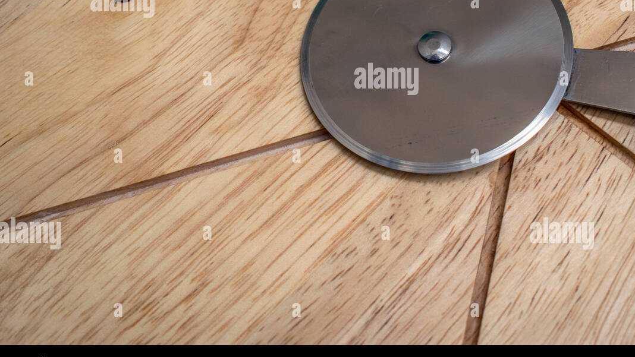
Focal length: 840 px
<question>How much distance separates the camera from the spot at x=563, y=195?</question>
<answer>30.0cm</answer>
<question>How far into the scene is the stainless steel blade disc @ x=437, y=55, counting from the camera?</question>
<answer>30.9cm</answer>
<question>Depth reading at the spot at x=558, y=262?</question>
<answer>29.2cm</answer>
